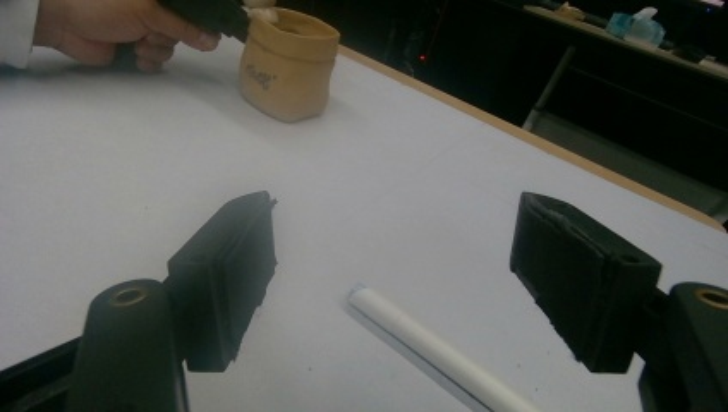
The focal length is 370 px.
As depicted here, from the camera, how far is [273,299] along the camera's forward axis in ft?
0.614

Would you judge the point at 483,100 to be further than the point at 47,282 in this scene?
Yes

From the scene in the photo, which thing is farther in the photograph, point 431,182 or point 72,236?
point 431,182

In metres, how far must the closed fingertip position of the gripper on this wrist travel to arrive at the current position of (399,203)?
0.166

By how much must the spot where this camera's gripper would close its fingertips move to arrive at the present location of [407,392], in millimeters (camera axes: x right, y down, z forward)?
(11, 77, 54)

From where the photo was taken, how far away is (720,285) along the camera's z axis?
0.983ft

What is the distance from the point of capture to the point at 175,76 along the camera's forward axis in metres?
0.353

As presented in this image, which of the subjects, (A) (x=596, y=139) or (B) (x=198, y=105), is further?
(A) (x=596, y=139)

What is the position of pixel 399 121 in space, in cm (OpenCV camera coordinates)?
(3.8, -8.9, 39.5)

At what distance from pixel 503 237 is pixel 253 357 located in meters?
0.195

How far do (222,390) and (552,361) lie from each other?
165 millimetres

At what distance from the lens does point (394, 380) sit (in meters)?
0.169

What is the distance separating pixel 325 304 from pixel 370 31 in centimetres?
159.5

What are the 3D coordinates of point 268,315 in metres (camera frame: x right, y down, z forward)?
(-0.046, 0.053, 0.180)

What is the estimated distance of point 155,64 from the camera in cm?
33.6

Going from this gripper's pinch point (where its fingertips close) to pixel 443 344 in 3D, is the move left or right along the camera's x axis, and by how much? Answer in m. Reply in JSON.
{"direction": "right", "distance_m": 0.031}

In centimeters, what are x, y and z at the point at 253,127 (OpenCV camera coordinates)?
(-9.2, -6.5, 31.2)

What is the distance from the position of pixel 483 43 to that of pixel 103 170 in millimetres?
1718

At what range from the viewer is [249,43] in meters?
0.304

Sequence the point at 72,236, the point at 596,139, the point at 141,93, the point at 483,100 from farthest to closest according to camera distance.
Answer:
the point at 483,100 > the point at 596,139 > the point at 141,93 > the point at 72,236

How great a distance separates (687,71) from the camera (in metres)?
0.876

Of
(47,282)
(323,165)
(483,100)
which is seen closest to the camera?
(47,282)

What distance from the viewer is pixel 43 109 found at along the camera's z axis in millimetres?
264

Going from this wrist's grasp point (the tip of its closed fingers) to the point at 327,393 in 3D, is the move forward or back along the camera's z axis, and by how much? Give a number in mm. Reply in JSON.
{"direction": "forward", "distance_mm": 45}

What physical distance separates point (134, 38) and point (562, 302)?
0.360 metres

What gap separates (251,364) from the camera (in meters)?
0.159

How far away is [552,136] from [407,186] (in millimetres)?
1535
